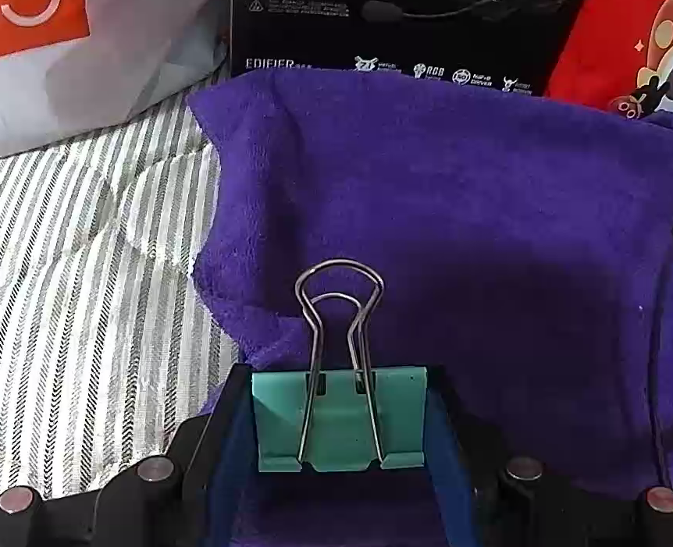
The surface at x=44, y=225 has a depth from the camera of 0.200 m.
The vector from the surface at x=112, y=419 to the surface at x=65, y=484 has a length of 0.032 m.
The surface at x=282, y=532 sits 0.140 m from the camera.
